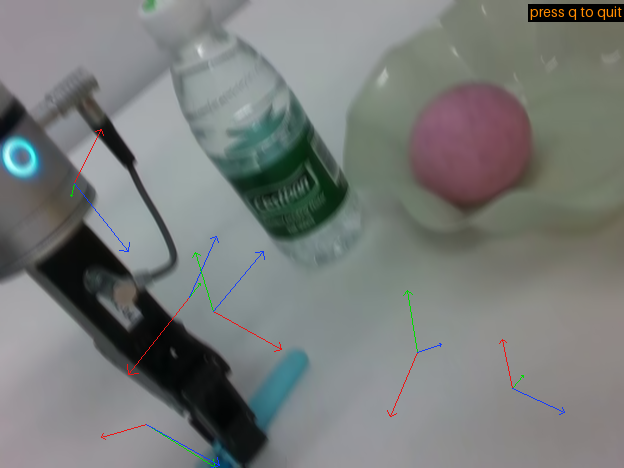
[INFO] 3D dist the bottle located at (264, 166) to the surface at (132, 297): 12 cm
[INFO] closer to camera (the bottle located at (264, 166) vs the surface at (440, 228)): the surface at (440, 228)
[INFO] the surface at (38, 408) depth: 48 cm
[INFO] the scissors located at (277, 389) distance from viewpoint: 38 cm
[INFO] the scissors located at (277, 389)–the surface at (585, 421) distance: 15 cm
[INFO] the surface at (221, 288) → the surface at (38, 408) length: 15 cm
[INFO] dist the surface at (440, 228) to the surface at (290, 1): 51 cm
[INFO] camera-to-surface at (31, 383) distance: 50 cm
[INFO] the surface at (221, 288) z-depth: 47 cm
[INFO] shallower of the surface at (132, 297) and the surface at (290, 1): the surface at (132, 297)
